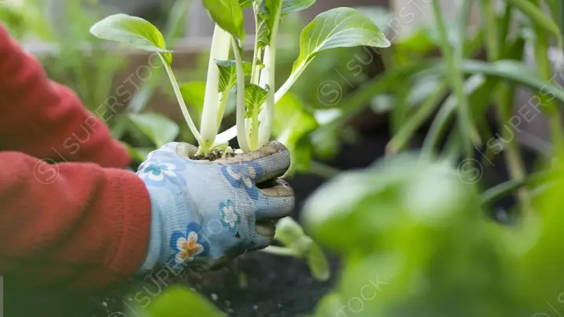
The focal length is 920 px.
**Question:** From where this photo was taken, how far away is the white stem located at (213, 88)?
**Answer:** Roughly 76.0cm.

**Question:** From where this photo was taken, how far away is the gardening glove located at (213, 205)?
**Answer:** Roughly 76.1cm.

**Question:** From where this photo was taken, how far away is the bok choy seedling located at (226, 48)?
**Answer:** Roughly 77.2cm.

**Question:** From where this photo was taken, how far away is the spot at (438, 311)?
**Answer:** Roughly 40.2cm.

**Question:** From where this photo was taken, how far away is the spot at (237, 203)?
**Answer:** Roughly 76.4cm.

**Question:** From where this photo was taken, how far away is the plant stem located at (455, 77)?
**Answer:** Roughly 106.5cm.

